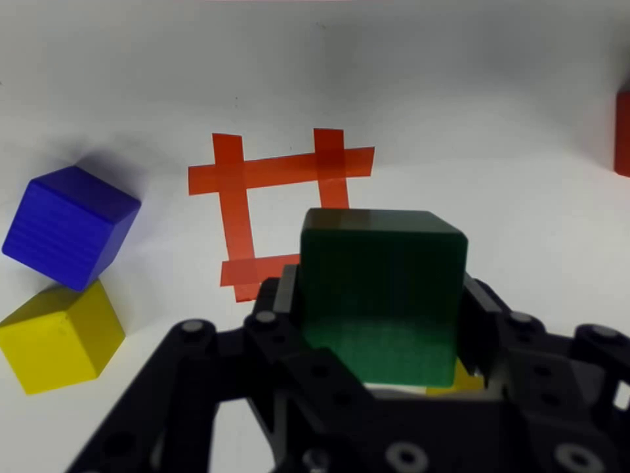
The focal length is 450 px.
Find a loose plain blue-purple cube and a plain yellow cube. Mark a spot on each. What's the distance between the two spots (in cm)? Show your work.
Loose plain blue-purple cube: at (56, 232), depth: about 25.0 cm
Plain yellow cube: at (56, 342), depth: about 27.1 cm
Offset across the image: about 6.7 cm
Depth offset = 27.1 - 25.0 = 2.1 cm
Straight-line distance = sqrt(offset across the image^2 + depth offset^2) = sqrt(6.7^2 + 2.1^2) = 7.0 cm
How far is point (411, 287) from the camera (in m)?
0.14
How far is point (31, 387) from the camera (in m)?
0.28
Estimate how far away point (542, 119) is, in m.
0.28
